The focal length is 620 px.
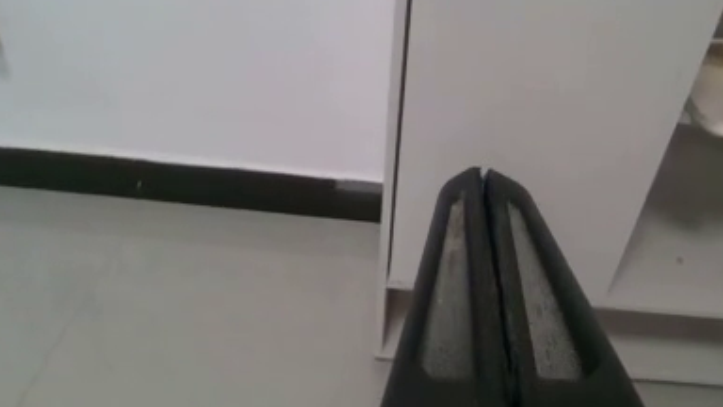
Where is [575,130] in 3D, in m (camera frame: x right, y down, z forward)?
(0.202, -0.069, 0.565)

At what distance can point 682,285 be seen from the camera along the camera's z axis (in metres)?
0.729

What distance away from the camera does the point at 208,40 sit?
0.854 meters

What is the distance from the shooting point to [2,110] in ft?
3.132

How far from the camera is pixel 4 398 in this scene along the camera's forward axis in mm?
762

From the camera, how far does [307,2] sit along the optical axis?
2.649 feet

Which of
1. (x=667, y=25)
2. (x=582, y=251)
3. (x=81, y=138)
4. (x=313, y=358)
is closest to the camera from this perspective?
(x=667, y=25)

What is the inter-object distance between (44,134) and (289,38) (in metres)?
0.417

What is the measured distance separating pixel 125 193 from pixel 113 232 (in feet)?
0.253

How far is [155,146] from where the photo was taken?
964 mm

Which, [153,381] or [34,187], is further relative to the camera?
[34,187]

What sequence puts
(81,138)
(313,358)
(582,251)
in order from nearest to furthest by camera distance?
1. (582,251)
2. (313,358)
3. (81,138)

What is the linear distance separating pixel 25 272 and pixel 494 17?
29.15 inches

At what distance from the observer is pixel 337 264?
0.919m

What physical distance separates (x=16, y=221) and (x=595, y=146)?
840 mm

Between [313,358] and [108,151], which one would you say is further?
[108,151]

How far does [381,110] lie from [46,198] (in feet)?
1.773

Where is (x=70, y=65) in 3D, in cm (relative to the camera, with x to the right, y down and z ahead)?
(-40.2, -19.2, 90.0)

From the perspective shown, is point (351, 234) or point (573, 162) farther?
point (351, 234)

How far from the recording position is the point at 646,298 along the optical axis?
71.4 centimetres

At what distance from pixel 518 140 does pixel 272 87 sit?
0.424m

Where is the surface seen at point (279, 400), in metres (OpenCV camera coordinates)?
(-0.101, 0.242, 0.764)

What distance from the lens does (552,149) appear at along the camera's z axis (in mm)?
580
